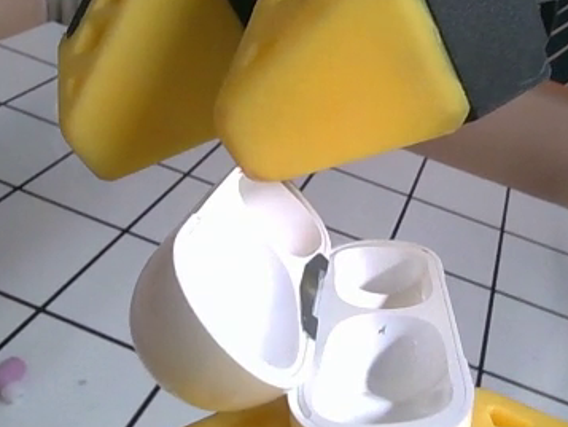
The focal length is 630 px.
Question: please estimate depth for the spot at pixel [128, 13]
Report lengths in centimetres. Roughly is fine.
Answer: about 14 cm

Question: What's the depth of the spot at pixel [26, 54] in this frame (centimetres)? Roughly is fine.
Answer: about 74 cm

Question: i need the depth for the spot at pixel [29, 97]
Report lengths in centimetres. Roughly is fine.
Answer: about 66 cm

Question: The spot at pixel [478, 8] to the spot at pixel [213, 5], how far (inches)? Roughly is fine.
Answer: about 3 in

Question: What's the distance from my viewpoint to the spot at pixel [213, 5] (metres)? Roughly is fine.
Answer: about 0.16 m

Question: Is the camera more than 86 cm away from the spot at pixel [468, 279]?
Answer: no

